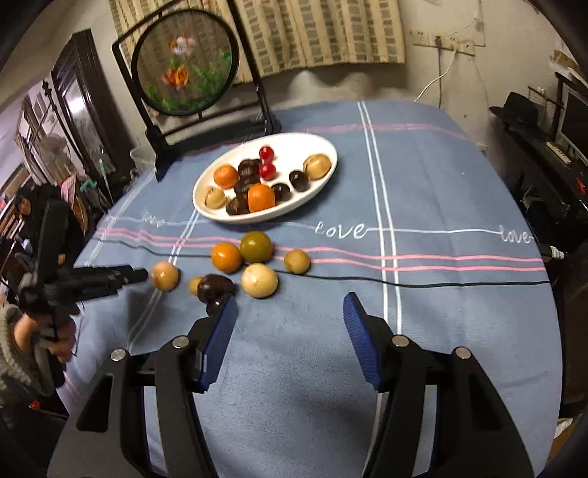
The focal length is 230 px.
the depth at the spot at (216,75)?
~399 mm
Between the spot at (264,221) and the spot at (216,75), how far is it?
~386 mm
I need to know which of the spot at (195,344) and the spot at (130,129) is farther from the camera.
the spot at (130,129)
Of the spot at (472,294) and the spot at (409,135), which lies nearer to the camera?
the spot at (472,294)
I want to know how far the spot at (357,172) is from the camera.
~336 mm
